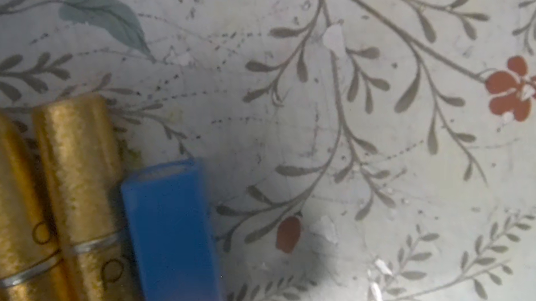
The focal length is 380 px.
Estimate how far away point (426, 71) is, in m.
0.112
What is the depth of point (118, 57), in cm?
10.6
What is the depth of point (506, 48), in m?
0.113
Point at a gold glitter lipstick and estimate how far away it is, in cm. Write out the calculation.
Pixel: (75, 135)
Opposite edges: (63, 249), (126, 235)
Apparent size = sqrt((126 - 63)^2 + (249 - 235)^2) = 65 px
Physical size: about 1.5 cm
Distance from the camera = focal length * physical size / apparent size = 380 * 1.5 / 65 = 8.8 cm
